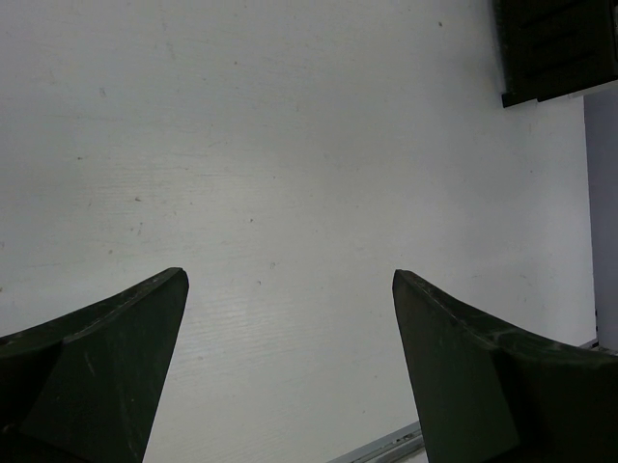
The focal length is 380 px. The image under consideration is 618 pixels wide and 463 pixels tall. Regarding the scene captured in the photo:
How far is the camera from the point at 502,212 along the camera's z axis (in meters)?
0.535

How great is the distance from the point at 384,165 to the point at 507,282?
276 mm

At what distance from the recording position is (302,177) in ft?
1.195

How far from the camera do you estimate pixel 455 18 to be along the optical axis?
48.7 centimetres

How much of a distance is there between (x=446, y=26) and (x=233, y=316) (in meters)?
0.442

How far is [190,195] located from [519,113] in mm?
509

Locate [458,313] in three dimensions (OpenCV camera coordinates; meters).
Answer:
(0.040, 0.020, 0.097)

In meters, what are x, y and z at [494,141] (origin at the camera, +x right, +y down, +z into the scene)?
(0.271, -0.132, 0.527)

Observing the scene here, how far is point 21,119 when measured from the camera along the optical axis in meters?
0.250

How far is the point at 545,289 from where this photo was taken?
592 mm

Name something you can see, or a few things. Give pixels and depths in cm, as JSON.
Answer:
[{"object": "black rack", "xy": [554, 48], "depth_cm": 47.0}]

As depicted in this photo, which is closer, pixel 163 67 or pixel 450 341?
pixel 450 341

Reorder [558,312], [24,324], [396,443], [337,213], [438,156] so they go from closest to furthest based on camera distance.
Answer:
[24,324], [337,213], [396,443], [438,156], [558,312]

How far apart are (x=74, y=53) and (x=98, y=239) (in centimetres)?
13.4

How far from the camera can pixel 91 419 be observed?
8.5 cm

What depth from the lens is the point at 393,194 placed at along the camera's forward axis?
1.394ft

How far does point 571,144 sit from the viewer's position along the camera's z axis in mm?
646

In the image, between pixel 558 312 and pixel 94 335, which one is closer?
pixel 94 335
